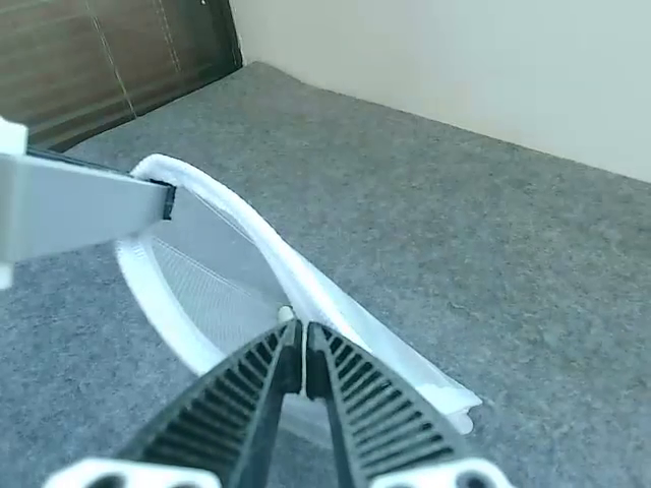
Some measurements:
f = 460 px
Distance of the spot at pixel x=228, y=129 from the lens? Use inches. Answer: 21.7 inches
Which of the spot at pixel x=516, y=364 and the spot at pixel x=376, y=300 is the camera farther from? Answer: The spot at pixel x=376, y=300
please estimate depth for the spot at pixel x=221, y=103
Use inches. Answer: 23.6 inches
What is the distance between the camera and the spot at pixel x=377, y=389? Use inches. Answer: 3.8 inches
